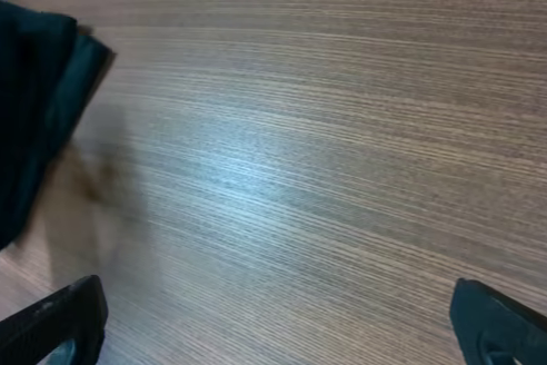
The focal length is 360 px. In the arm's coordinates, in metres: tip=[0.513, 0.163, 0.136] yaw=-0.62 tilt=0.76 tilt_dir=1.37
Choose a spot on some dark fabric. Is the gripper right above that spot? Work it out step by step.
Dark fabric: pixel (17, 62)
Spot straight below the gripper: (372, 274)
Offset right in the image ~ -0.359 m
Offset up in the image ~ 0.210 m
Image right, in the arm's axes = (cos(yaw), sin(yaw)) = (cos(-0.62), sin(-0.62)) = (0.814, -0.581)
Image up, in the arm's axes = (-sin(yaw), cos(yaw)) = (0.581, 0.814)
Move = offset right * image right + offset up * image up = -0.359 * (0.814, -0.581) + 0.210 * (0.581, 0.814) = (-0.170, 0.380) m
New position = tip + move = (0.513, 0.163) + (-0.170, 0.380) = (0.343, 0.543) m
Length of the move = sqrt((-0.170)**2 + 0.380**2) = 0.416 m
Lined up (within 0.02 m)? 0.416 >= 0.02, so no
